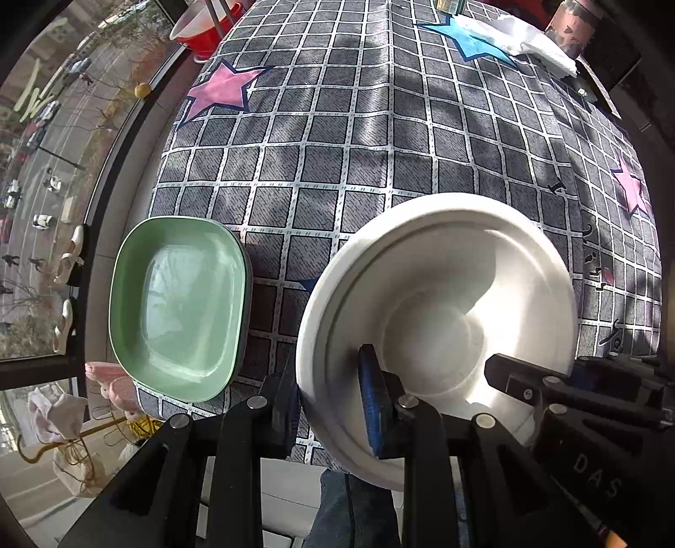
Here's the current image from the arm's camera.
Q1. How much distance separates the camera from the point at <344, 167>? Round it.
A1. 22 centimetres.

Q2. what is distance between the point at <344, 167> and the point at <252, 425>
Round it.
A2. 22 centimetres.

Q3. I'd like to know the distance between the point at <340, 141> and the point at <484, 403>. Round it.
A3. 24 centimetres.

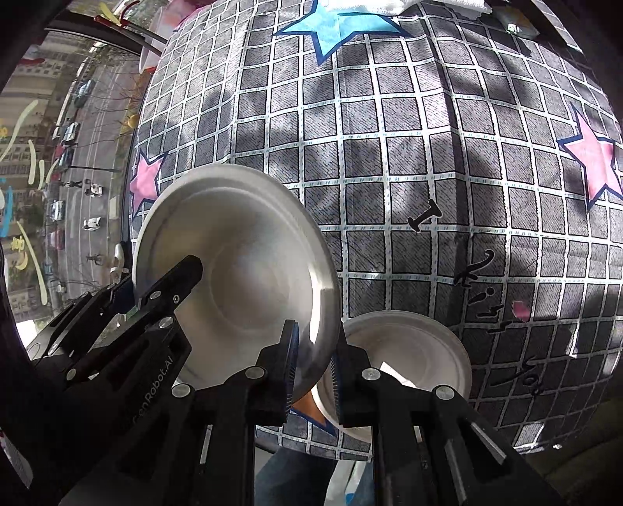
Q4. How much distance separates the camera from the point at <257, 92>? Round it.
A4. 21 centimetres.

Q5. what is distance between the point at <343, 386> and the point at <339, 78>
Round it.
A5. 24 centimetres.

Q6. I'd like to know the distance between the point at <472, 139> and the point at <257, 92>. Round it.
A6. 22 centimetres.

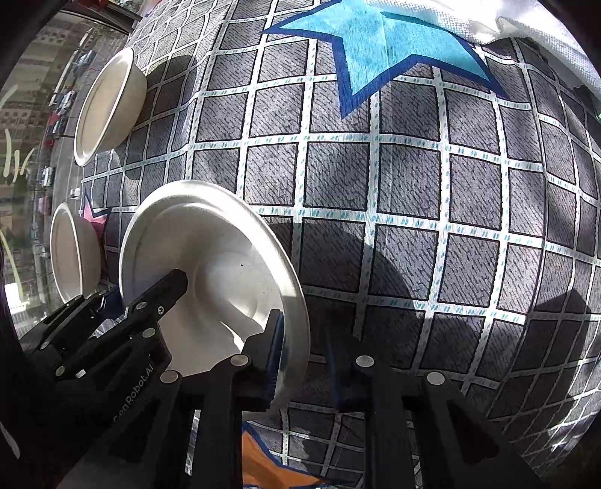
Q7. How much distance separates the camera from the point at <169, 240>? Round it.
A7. 12 centimetres.

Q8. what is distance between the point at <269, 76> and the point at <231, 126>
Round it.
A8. 4 centimetres.

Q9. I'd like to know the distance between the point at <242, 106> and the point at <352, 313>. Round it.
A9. 13 centimetres.

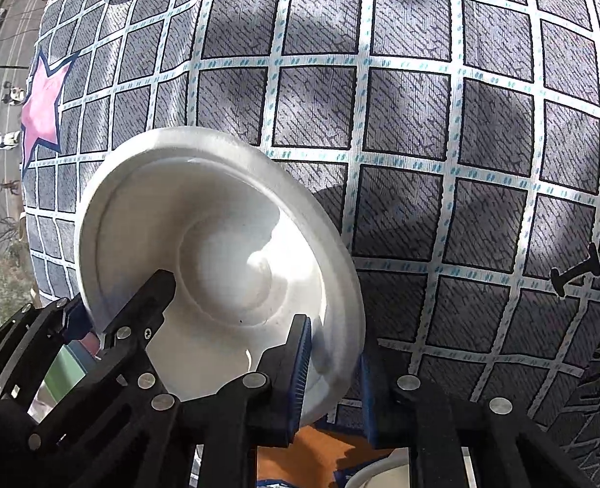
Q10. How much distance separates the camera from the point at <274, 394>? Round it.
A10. 7 centimetres.

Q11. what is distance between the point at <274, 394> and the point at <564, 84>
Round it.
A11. 22 centimetres.

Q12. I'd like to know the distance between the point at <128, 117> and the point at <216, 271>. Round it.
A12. 17 centimetres.

